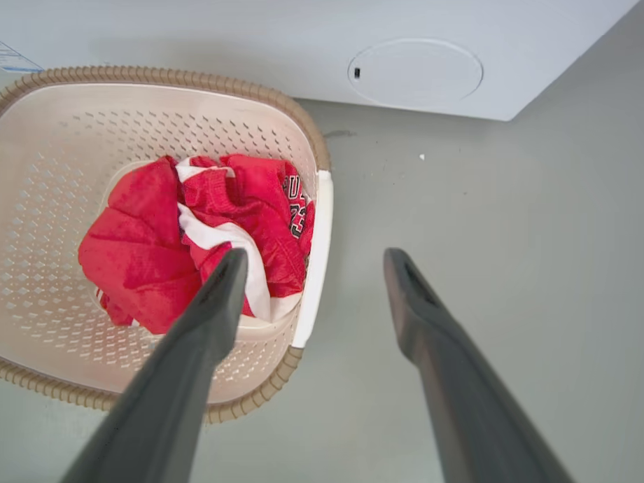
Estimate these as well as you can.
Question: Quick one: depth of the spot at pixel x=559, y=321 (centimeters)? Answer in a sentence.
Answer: The estimated depth of the spot at pixel x=559, y=321 from the camera is 36.1 centimeters.

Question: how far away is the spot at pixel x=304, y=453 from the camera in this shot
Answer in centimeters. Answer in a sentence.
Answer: In this image, the depth of the spot at pixel x=304, y=453 is roughly 36.3 centimeters.

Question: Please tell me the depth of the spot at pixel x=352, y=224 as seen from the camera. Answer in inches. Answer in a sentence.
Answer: The z-distance from the camera to the spot at pixel x=352, y=224 is 15.4 inches.

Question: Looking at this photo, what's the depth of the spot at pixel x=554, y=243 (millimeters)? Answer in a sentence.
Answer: The camera is separated from the spot at pixel x=554, y=243 by 370 millimeters.

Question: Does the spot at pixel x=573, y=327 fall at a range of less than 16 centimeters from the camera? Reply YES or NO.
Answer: NO

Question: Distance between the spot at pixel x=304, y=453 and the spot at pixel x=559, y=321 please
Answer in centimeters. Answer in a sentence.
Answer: In the real scene, the spot at pixel x=304, y=453 and the spot at pixel x=559, y=321 are separated by 29.9 centimeters, point to point.

